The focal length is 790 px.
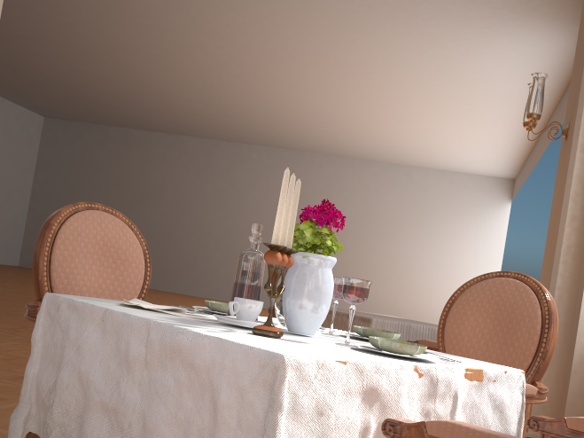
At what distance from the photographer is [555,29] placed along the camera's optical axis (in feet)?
28.8

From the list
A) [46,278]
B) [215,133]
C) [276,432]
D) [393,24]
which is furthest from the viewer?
[215,133]

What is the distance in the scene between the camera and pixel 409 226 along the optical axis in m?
18.9

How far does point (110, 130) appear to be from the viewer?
20.7 m

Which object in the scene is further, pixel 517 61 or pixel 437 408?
pixel 517 61

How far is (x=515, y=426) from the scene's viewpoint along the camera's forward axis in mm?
1706

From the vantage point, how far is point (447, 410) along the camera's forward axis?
59.7 inches

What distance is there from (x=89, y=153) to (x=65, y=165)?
0.73 meters

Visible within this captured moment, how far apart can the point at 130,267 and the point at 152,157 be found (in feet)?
60.0

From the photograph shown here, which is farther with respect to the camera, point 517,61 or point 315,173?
point 315,173

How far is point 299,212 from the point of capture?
19498 millimetres

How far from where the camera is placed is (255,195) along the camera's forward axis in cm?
1975

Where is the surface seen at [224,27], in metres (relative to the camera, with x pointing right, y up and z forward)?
(-0.90, 2.57, 10.75)

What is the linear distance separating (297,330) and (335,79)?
36.2 feet

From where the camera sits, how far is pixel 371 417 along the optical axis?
1.36 meters

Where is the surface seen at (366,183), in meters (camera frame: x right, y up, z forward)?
(1.82, 0.85, 19.25)

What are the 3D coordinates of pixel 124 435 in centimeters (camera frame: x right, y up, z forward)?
(-31, -40, 145)

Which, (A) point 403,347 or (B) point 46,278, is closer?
(A) point 403,347

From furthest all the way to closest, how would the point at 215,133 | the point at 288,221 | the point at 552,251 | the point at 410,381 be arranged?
the point at 215,133 → the point at 552,251 → the point at 288,221 → the point at 410,381

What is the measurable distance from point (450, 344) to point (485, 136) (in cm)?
1267

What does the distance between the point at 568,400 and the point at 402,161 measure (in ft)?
48.6

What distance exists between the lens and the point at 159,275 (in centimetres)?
2002

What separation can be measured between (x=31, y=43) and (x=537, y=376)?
12.7 metres
